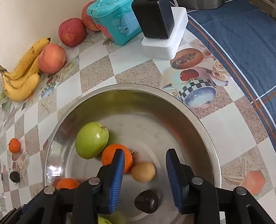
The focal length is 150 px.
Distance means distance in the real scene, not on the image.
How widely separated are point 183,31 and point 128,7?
98 mm

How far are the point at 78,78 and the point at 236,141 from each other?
276 mm

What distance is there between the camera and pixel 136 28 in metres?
0.244

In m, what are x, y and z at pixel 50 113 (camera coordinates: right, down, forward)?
(-0.172, 0.002, 0.260)

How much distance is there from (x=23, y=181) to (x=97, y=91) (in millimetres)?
275

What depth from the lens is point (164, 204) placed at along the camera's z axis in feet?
0.468

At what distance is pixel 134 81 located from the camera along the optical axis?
21.6 centimetres

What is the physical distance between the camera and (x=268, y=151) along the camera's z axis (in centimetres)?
11.9

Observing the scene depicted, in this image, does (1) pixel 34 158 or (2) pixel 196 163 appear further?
(1) pixel 34 158

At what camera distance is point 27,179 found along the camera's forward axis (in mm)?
232

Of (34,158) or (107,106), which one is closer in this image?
(107,106)

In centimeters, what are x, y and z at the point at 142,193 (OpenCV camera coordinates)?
(0.4, 8.8, 14.4)

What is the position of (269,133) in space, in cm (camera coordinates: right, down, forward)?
(15.7, 2.5, 12.5)

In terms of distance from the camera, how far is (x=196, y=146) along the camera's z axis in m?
0.137

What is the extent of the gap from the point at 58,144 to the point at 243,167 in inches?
9.70

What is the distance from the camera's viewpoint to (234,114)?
15.1 cm

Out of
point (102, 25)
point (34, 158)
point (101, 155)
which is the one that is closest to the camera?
point (101, 155)

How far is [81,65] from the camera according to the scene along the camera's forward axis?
10.89 inches

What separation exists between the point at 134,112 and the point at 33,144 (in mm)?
236

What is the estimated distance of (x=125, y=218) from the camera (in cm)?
15.0

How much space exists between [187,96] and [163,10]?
11.4 cm

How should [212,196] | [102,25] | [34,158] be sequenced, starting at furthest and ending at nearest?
[34,158], [102,25], [212,196]

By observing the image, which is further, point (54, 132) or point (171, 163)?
point (54, 132)
